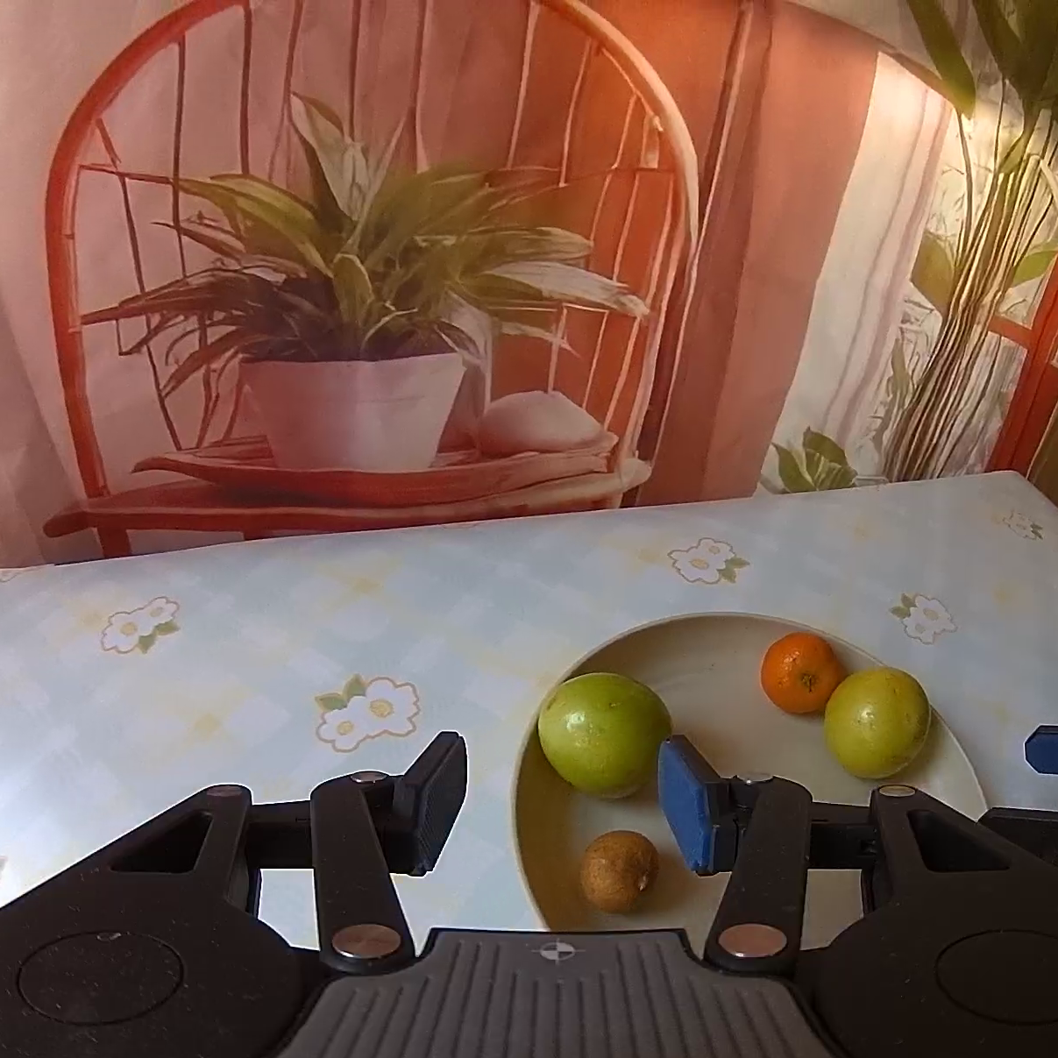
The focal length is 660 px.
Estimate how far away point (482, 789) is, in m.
0.25
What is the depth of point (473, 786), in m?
0.25
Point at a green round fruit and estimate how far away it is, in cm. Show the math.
Location: (603, 726)
Edge pixels: (578, 790), (623, 676)
Apparent size = √((623 - 578)² + (790 - 676)²) = 123 px
Actual size ≈ 4.3 cm
Distance from the camera = focal length × actual size / apparent size = 660 × 4.3 / 123 = 23.1 cm
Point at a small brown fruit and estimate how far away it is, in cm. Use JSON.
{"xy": [617, 864], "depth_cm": 19.9}
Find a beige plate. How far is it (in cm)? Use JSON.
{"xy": [700, 663], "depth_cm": 28.8}
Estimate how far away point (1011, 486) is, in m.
0.49
